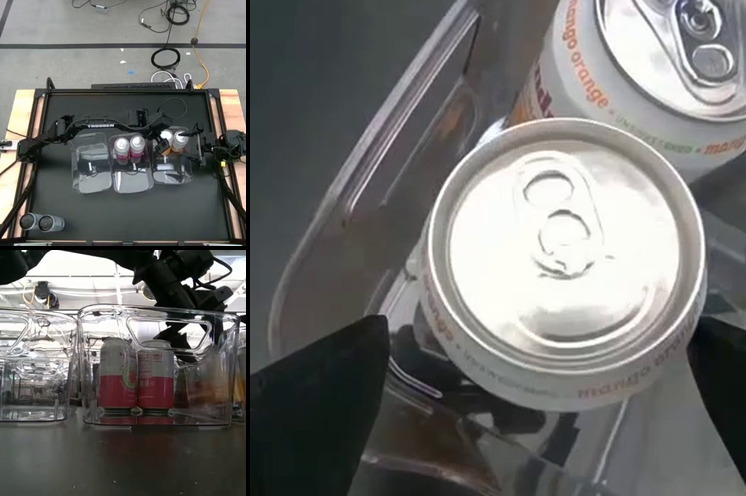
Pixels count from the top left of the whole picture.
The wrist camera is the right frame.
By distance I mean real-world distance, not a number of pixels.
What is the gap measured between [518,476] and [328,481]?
146 millimetres

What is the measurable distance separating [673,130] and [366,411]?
3.67 inches

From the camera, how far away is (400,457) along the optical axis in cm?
19.9

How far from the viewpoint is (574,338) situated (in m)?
0.093

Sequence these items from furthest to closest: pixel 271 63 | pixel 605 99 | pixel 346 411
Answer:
pixel 271 63 → pixel 605 99 → pixel 346 411

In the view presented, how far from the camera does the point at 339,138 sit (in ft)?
0.753

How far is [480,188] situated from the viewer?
0.335ft

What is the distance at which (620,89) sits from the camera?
11.1 cm

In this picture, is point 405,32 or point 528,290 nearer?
point 528,290

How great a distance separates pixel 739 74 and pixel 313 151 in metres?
0.186

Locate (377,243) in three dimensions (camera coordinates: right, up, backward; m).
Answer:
(-0.057, 0.002, -0.221)

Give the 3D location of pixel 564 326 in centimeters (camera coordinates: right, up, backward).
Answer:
(1.3, -1.6, -9.3)

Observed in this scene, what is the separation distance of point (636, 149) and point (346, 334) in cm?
7.3

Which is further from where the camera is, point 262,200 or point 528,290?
point 262,200

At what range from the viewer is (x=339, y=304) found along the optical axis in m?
0.212

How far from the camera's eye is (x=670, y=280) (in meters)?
0.097

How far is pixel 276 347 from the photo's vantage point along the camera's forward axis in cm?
20.4
